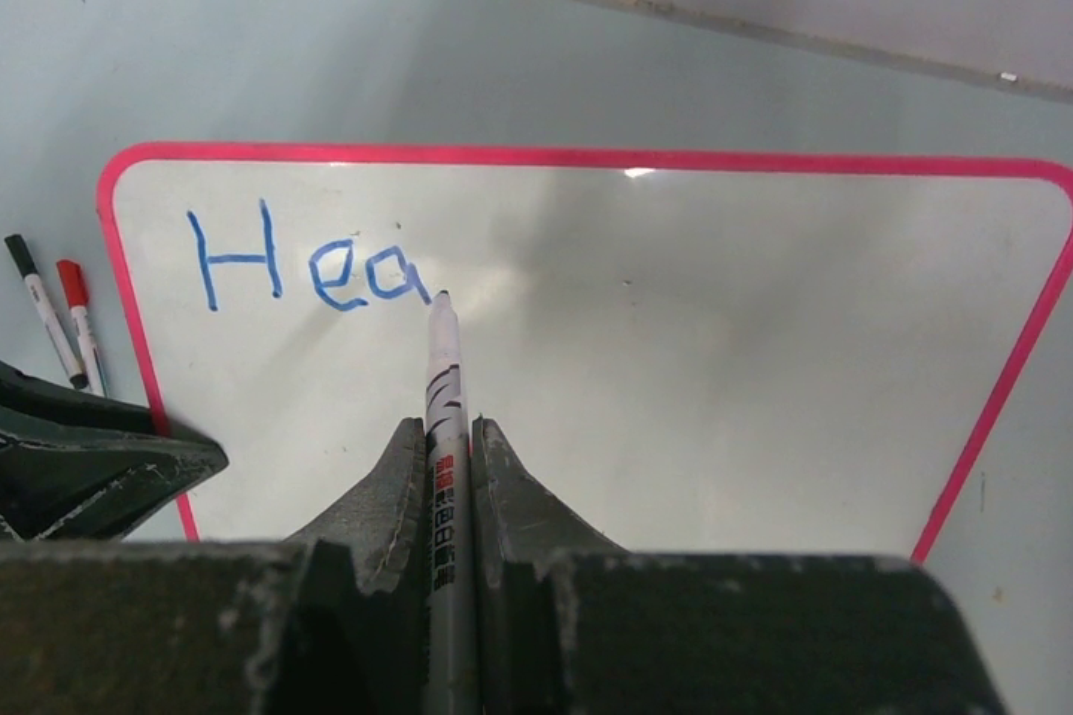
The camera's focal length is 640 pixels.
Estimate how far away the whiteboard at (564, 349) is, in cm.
25.3
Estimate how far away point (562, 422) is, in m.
0.27
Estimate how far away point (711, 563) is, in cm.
3.4
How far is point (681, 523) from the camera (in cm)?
28.9
